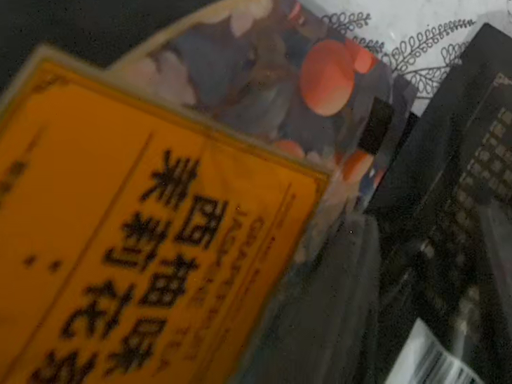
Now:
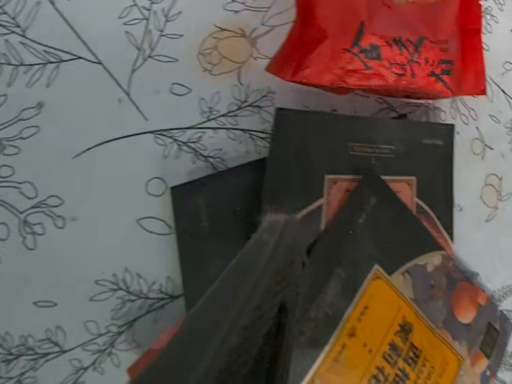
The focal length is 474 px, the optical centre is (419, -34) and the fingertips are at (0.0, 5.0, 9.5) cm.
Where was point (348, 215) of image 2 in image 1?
out of view
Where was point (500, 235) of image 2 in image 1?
out of view
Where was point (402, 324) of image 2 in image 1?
[163, 169]
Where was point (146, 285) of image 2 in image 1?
out of view
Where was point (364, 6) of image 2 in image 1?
out of view
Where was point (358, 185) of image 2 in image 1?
out of view
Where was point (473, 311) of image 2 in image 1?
[345, 88]
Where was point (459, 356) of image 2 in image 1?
[321, 174]
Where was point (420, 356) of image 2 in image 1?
[225, 213]
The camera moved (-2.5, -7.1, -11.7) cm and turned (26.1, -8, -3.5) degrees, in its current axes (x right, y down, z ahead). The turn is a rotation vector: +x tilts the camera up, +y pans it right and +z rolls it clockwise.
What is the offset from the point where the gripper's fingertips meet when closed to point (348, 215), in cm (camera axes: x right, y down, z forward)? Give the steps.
In image 1: out of view, so can't triangulate
Depth ≈ 17.0 cm
Right of the camera ≈ -2.6 cm
Down from the camera ≈ 8.4 cm
Offset = (right, down, depth) - fingertips = (-2.6, 8.4, 17.0) - (0.0, 5.0, 9.5) = (-2.6, 3.4, 7.5) cm
Would the fingertips close on that exact spot? no
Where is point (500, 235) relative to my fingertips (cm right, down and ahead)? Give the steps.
In image 1: out of view, so can't triangulate
Depth ≈ 21.4 cm
Right of the camera ≈ 3.7 cm
Down from the camera ≈ 11.4 cm
Offset = (right, down, depth) - fingertips = (3.7, 11.4, 21.4) - (0.0, 5.0, 9.5) = (3.7, 6.4, 11.9) cm
Would the fingertips close on that exact spot? no
